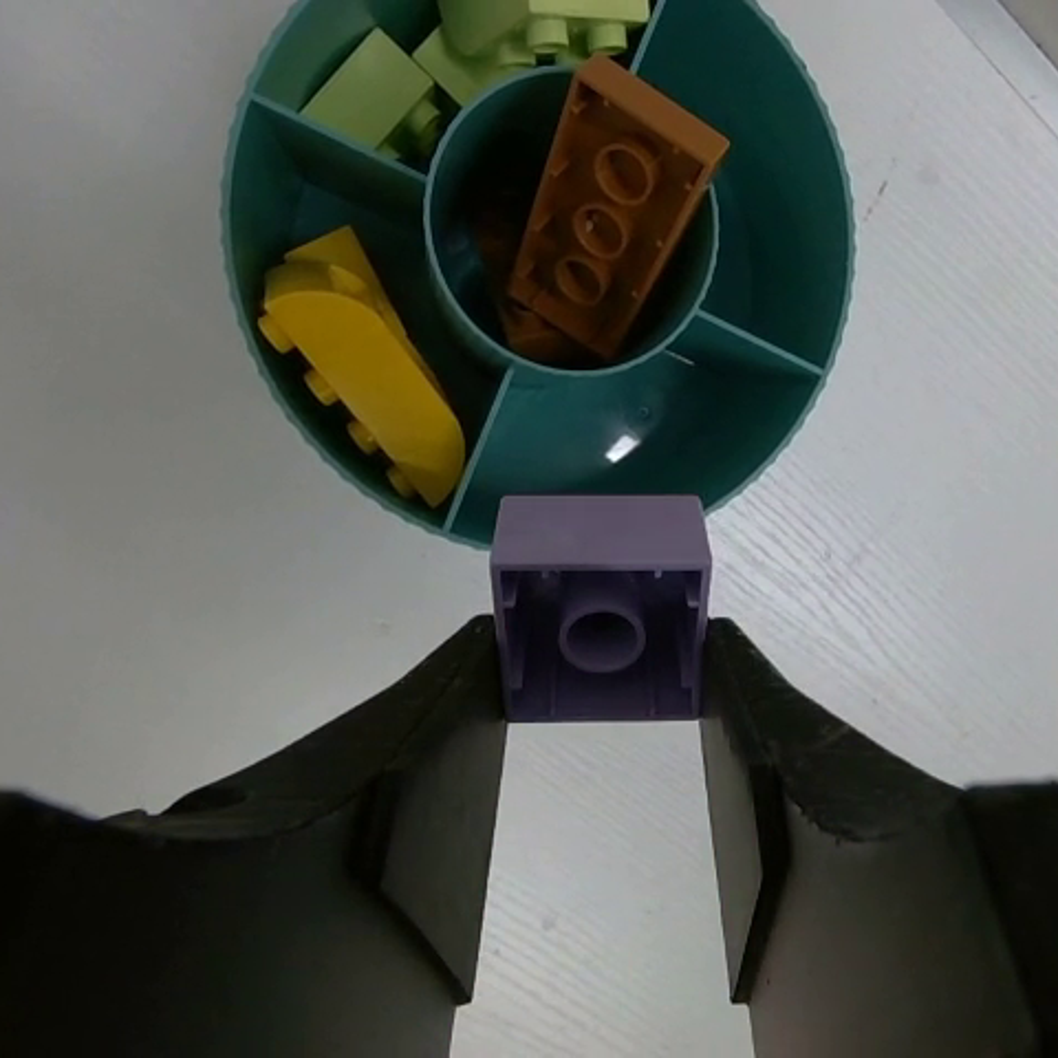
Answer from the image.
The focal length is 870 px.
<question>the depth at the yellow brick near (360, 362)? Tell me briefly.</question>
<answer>Maybe 200 mm.</answer>
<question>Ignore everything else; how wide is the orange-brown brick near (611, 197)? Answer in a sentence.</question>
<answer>I'd estimate 32 mm.</answer>
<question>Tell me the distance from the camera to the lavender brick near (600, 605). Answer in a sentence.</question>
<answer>It's about 129 mm away.</answer>
